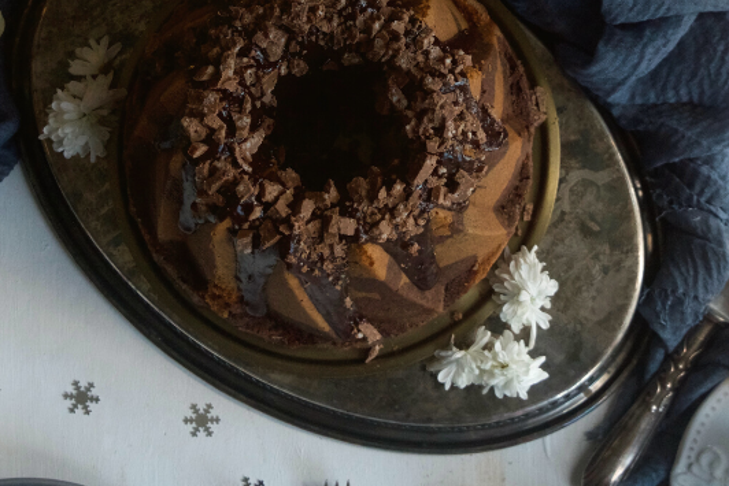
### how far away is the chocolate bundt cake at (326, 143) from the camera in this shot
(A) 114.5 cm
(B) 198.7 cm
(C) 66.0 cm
(C) 66.0 cm

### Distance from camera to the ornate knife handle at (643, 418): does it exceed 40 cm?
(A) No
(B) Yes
(B) Yes

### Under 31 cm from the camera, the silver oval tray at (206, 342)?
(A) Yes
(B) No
(B) No

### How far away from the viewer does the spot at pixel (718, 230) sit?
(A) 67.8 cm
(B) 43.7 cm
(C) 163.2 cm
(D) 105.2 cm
(A) 67.8 cm

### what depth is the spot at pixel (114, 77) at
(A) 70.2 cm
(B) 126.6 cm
(A) 70.2 cm

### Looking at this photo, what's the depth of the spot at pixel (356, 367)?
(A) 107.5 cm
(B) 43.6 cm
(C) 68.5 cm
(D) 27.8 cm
(C) 68.5 cm

